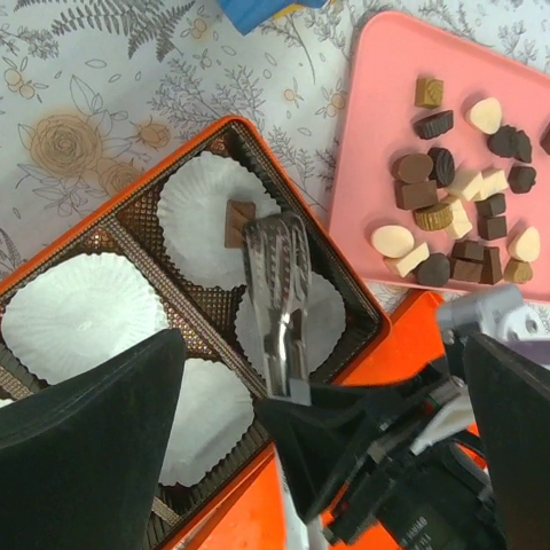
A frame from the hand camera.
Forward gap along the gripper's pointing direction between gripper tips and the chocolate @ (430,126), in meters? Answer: 0.288 meters
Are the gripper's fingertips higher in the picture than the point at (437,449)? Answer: yes
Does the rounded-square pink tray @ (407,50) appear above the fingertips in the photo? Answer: yes
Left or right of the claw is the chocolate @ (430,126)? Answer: right
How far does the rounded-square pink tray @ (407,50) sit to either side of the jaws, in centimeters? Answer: right by 6.4 centimeters
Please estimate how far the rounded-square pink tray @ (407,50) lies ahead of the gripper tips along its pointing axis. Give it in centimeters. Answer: 33.6 centimeters
